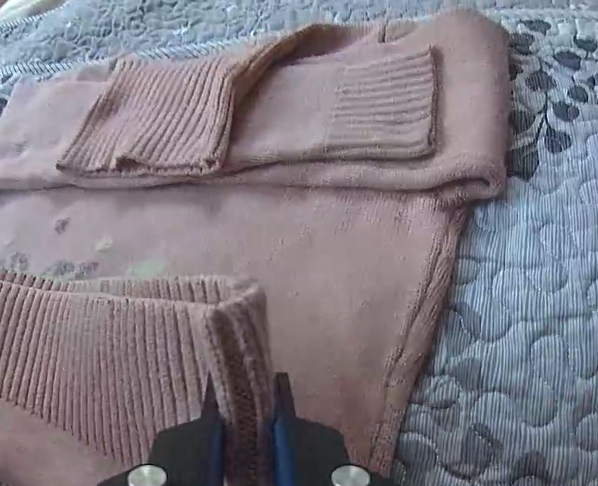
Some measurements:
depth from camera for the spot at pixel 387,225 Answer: 10.6 inches.
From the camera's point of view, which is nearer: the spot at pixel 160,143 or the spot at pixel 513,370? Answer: The spot at pixel 513,370.
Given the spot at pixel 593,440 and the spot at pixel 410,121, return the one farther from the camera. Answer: The spot at pixel 410,121.
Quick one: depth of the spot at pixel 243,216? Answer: 12.2 inches.
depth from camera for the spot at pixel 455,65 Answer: 11.6 inches.
